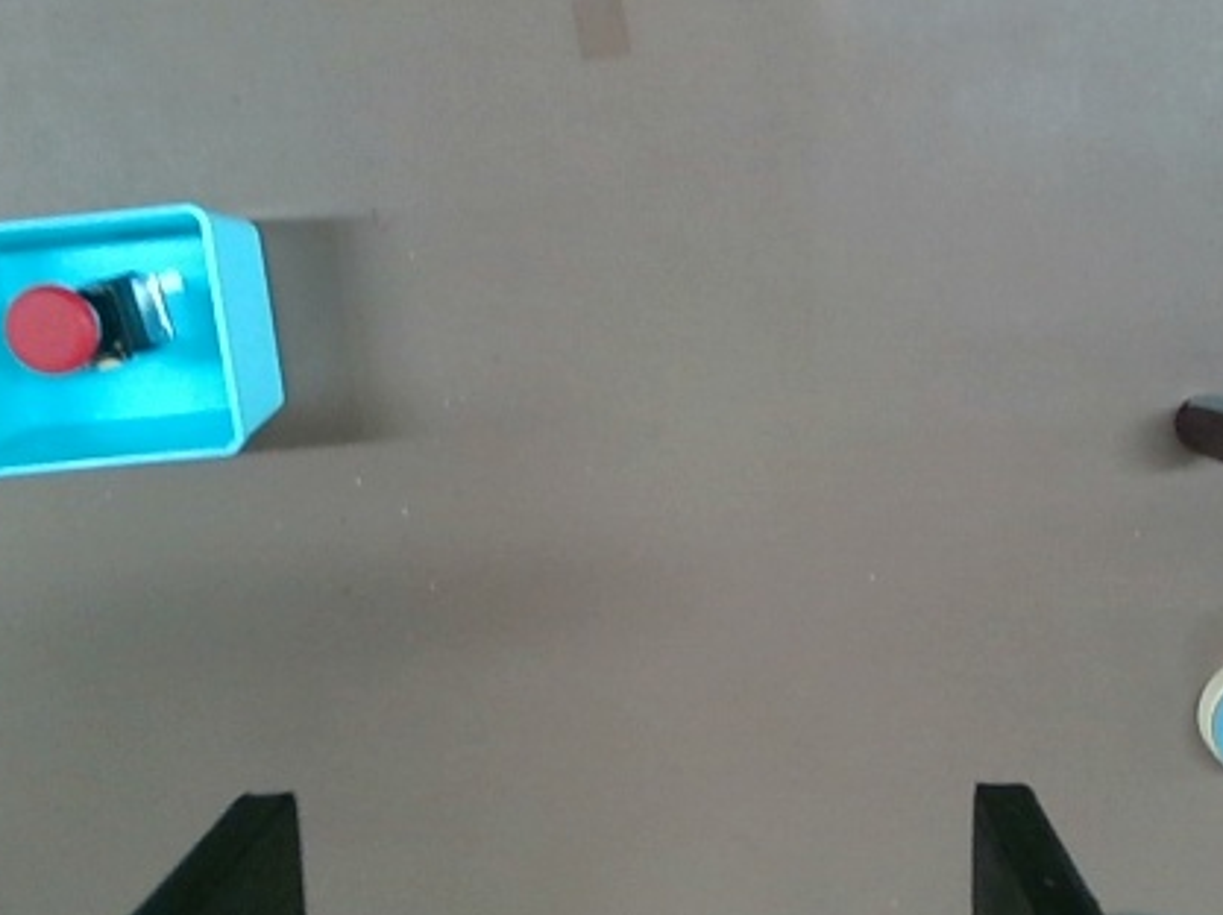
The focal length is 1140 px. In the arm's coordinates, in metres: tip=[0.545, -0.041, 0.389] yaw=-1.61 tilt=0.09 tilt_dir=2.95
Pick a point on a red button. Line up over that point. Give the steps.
Red button: at (51, 326)
Spot straight below the gripper: (705, 371)
Gap right in the image ≈ -0.272 m
Gap up in the image ≈ 0.038 m
Image right, in the arm's axes = (cos(yaw), sin(yaw)) = (cos(-1.61), sin(-1.61)) = (-0.039, -0.999)
Image up, in the arm's axes = (-sin(yaw), cos(yaw)) = (0.999, -0.039)
Move = gap right * image right + gap up * image up = -0.272 * (-0.039, -0.999) + 0.038 * (0.999, -0.039) = (0.049, 0.270) m
New position = tip + move = (0.545, -0.041) + (0.049, 0.270) = (0.594, 0.229) m
Length of the move = sqrt(0.049^2 + 0.270^2) = 0.274 m
Lined up before moving (within 0.02 m)? 0.274 >= 0.02, so no
